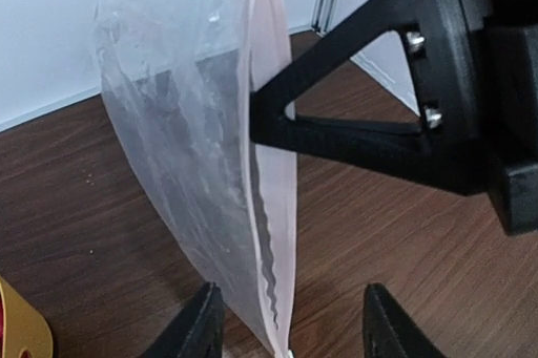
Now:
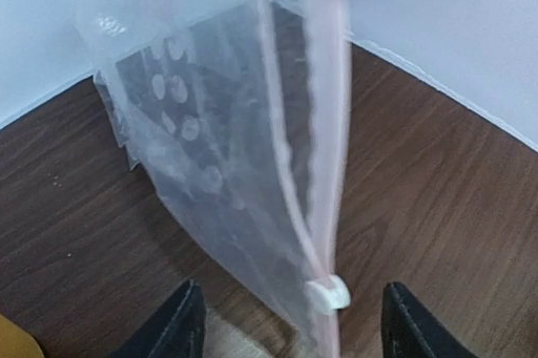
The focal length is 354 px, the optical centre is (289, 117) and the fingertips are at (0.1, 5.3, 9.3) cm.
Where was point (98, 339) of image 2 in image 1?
[104, 332]
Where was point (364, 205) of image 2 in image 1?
[370, 258]
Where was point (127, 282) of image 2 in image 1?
[140, 288]
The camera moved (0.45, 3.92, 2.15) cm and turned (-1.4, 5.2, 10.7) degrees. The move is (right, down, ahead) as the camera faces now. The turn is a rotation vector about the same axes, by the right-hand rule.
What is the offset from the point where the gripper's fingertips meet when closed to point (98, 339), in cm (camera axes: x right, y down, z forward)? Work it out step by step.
Same point in image 1: (104, 332)
Lens distortion: too large to triangulate
Estimated depth ≈ 22.6 cm
Right of the camera ≈ -16.0 cm
Down from the camera ≈ 18.6 cm
Offset = (right, down, depth) - fingertips = (-16.0, 18.6, 22.6) - (0.1, 5.3, 9.3) = (-16.1, 13.3, 13.3) cm
Between the fingers? no
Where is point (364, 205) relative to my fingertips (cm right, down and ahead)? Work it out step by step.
Same point in image 1: (370, 258)
Lens distortion: too large to triangulate
Estimated depth ≈ 34.6 cm
Right of the camera ≈ 7.6 cm
Down from the camera ≈ 8.9 cm
Offset = (right, down, depth) - fingertips = (7.6, 8.9, 34.6) - (0.1, 5.3, 9.3) = (7.5, 3.6, 25.3) cm
Between the fingers? no
